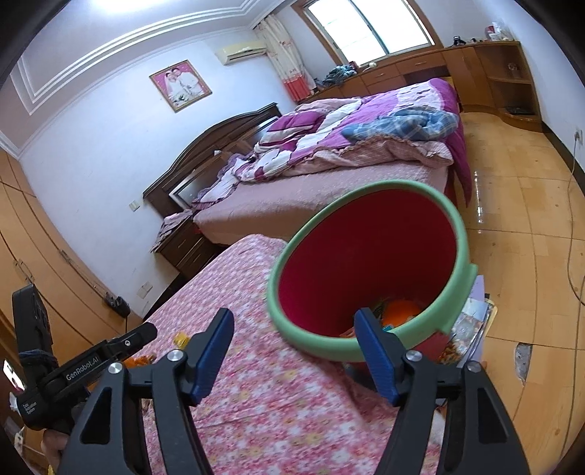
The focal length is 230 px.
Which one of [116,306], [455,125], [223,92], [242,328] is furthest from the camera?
[223,92]

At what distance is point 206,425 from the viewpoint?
187 millimetres

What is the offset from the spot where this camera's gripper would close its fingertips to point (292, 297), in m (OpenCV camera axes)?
(-0.002, 0.024, 0.173)

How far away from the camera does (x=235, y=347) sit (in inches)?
10.27

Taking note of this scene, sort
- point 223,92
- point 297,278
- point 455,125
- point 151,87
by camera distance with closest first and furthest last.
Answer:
point 297,278
point 455,125
point 151,87
point 223,92

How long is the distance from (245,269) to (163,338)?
238 mm

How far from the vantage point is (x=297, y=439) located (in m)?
0.138

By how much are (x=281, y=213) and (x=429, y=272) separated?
691 millimetres

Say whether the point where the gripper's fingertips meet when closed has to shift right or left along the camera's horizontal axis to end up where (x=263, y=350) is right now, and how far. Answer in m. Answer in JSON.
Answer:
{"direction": "left", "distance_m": 0.034}

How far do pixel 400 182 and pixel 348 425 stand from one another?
0.928 feet

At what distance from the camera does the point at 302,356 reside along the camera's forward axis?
0.201 metres

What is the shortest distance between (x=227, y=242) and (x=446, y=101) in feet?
5.630

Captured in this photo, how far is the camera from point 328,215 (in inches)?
13.45

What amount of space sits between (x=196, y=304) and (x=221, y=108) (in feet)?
8.777

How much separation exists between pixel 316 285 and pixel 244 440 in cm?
25.1

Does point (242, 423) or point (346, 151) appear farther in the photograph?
point (346, 151)

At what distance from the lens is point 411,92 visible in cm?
109.8

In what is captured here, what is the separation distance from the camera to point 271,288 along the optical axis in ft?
0.891

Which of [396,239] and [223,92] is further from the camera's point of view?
[223,92]

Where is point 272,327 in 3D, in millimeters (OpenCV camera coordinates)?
(-24, 85, 249)

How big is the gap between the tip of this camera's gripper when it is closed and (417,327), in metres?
0.101

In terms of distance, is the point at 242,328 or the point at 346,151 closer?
the point at 242,328

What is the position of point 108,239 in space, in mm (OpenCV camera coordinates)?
(-1751, -132, 1590)

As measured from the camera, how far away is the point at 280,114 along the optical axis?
2.713 metres

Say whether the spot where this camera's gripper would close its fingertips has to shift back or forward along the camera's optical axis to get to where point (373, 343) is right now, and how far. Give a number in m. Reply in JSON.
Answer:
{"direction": "back", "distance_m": 0.042}

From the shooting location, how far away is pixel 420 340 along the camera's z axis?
15.5 cm

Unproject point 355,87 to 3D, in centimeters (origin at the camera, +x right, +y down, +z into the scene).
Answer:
(80.4, -214.9, 224.3)
